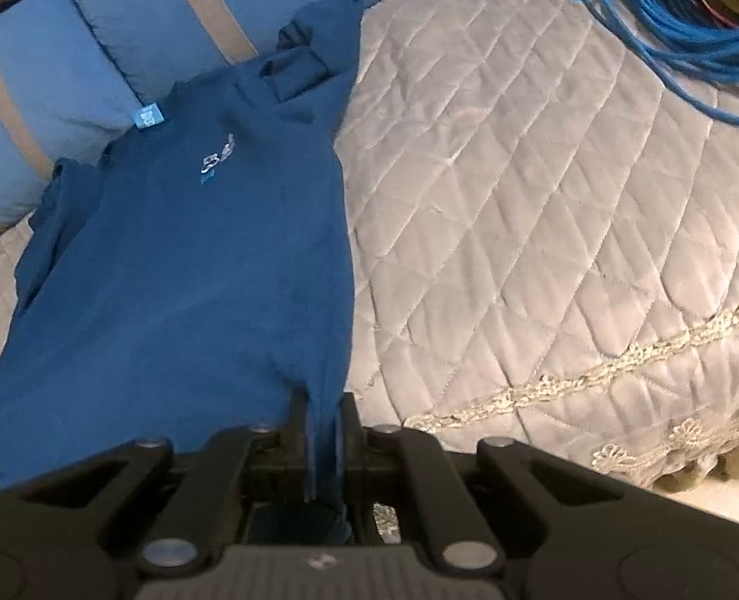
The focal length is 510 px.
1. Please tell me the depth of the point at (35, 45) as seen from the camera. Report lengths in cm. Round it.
In this image, the depth of the point at (35, 45) is roughly 58 cm.
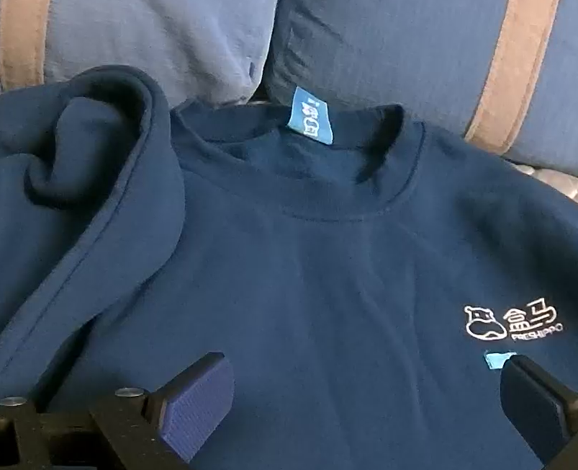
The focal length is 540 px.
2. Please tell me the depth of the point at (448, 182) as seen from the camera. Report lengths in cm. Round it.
In this image, the depth of the point at (448, 182) is roughly 36 cm.
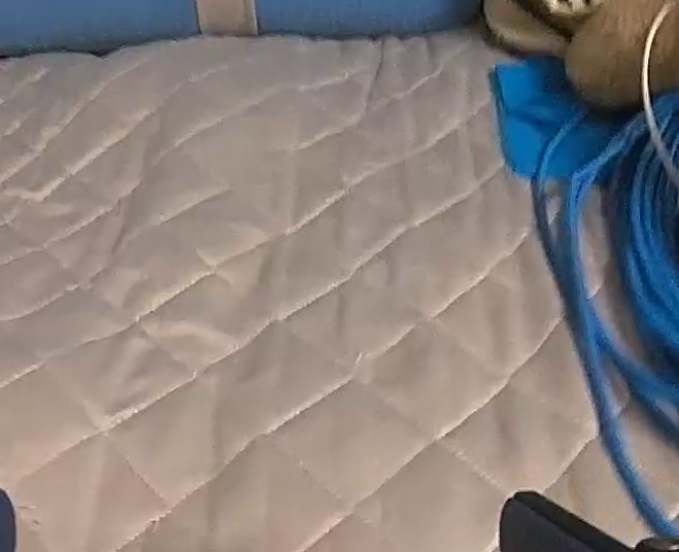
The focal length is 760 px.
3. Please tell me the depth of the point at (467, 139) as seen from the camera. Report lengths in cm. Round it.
In this image, the depth of the point at (467, 139) is roughly 44 cm.
